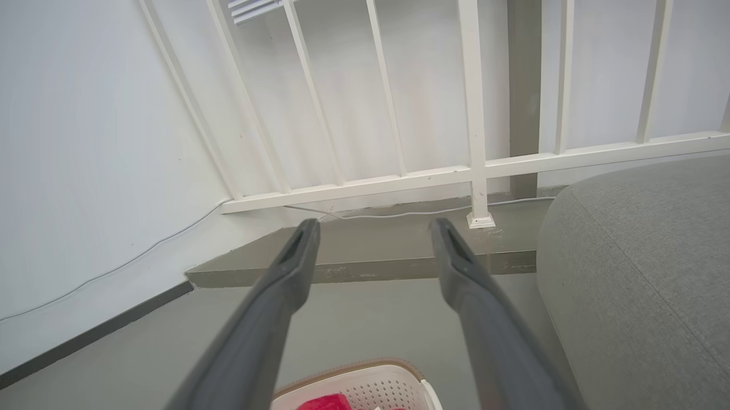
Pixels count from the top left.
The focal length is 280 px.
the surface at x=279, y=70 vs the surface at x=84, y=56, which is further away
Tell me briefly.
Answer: The surface at x=279, y=70, it's more distant.
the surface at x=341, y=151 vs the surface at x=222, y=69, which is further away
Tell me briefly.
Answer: The surface at x=341, y=151, it's more distant.
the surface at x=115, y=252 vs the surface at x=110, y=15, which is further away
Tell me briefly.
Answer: The surface at x=115, y=252, it's more distant.
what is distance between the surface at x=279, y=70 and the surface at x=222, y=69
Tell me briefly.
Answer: It's about 18.5cm.
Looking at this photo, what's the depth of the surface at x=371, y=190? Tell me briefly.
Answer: The depth is 82.0cm.
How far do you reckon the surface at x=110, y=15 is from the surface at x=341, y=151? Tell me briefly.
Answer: Close to 74.9cm.
